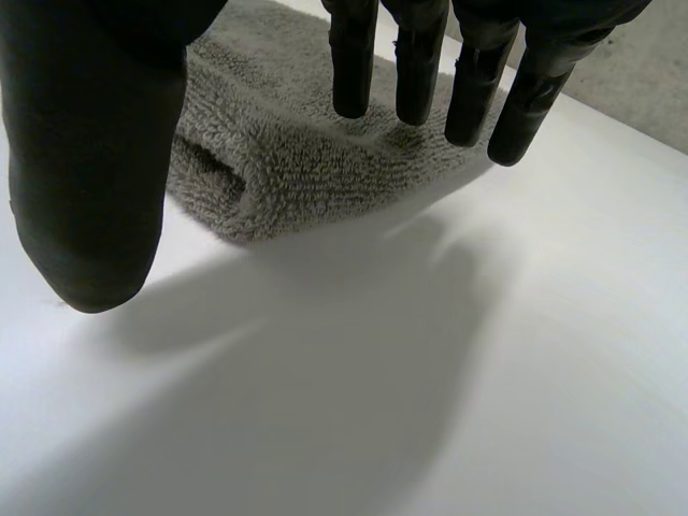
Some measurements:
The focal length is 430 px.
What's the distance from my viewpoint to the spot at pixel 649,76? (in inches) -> That's 21.3 in.
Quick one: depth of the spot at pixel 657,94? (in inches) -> Maybe 21.4 in.
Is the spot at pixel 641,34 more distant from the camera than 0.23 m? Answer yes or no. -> Yes
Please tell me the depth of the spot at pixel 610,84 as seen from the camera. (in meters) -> Around 0.569 m.
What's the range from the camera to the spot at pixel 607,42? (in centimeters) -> About 55.5 cm from the camera.
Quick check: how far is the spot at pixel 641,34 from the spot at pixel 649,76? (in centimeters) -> I'd say 5.3 cm.
